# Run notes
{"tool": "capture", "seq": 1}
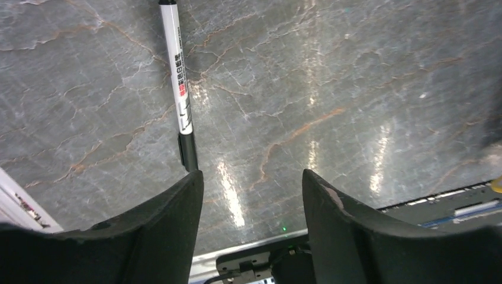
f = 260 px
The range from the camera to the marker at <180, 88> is 18.2 centimetres.
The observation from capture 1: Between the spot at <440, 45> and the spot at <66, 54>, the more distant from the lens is the spot at <440, 45>.
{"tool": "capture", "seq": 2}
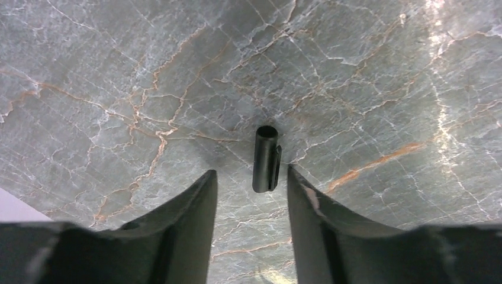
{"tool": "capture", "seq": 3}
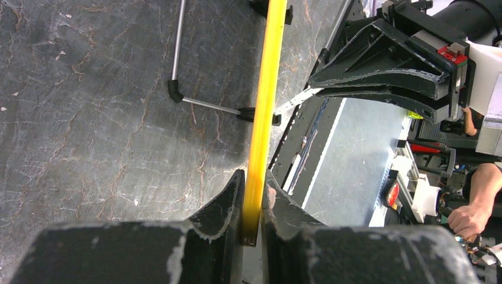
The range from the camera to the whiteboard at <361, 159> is 65.0 centimetres.
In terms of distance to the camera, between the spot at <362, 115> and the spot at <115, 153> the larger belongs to the spot at <362, 115>.
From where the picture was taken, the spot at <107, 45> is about 23.5 centimetres away.
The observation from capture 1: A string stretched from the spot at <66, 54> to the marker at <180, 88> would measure 7.5 centimetres.
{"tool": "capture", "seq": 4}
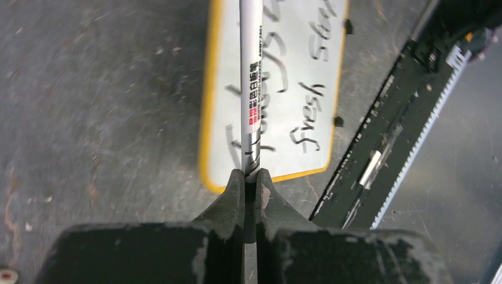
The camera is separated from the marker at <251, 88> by 12.3 centimetres.
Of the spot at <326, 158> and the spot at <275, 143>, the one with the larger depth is the spot at <326, 158>.
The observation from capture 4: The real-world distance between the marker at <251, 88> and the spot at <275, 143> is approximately 16.9 centimetres.
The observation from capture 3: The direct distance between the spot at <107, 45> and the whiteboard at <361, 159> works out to 59.7 centimetres.
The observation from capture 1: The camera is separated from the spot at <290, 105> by 22.0 centimetres.
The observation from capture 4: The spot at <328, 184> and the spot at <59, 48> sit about 46.7 centimetres from each other.
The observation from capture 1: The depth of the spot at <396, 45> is 20.5 centimetres.
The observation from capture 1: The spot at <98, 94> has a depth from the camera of 18.5 centimetres.
